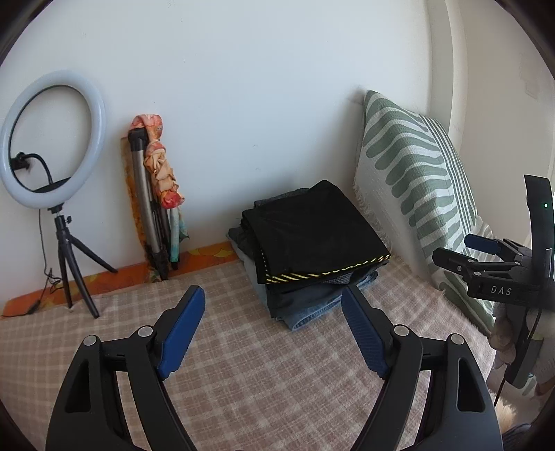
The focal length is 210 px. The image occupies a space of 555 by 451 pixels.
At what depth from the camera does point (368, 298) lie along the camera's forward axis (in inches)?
15.12

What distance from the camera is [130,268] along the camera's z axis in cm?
42.2

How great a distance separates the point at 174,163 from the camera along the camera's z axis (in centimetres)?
38.3

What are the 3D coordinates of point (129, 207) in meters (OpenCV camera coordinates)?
(-0.301, -0.046, 0.370)

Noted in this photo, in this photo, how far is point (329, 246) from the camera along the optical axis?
0.343m

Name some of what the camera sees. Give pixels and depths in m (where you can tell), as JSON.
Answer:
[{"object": "green-and-white patterned pillow", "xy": [416, 180], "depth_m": 0.438}, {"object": "pink checked blanket", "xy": [243, 364], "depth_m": 0.268}, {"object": "folded tripod", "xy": [149, 215], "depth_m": 0.338}, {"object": "ring light", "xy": [52, 139]}, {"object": "orange floral cloth", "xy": [160, 167], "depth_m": 0.313}]

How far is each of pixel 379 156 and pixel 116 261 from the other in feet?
2.359

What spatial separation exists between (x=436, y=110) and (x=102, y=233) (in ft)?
4.298

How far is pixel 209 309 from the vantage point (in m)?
0.353

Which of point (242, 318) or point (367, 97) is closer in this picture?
point (242, 318)

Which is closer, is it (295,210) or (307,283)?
(307,283)

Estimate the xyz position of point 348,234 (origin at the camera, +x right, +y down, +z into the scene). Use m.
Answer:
(0.134, 0.009, 0.369)

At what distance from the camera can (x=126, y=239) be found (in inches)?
15.60

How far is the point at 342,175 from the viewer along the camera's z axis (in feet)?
2.041

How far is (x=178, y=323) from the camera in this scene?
0.078 metres

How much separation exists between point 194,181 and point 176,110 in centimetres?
15.8

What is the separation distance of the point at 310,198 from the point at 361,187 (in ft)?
0.709

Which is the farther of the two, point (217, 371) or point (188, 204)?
point (188, 204)
